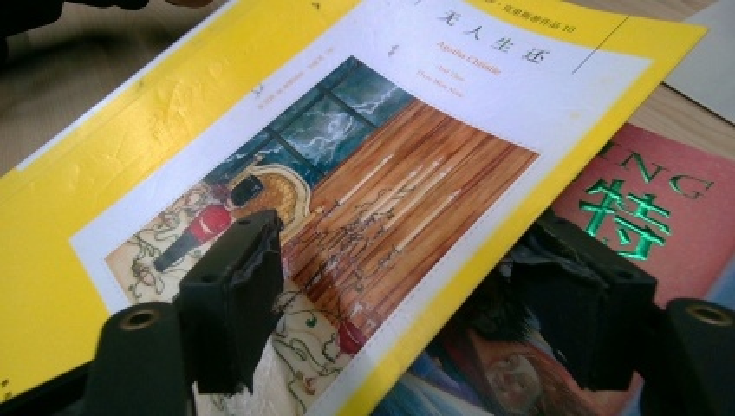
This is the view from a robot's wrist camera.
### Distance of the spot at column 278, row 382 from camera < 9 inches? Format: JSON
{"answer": true}

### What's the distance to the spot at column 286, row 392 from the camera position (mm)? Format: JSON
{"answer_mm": 98}

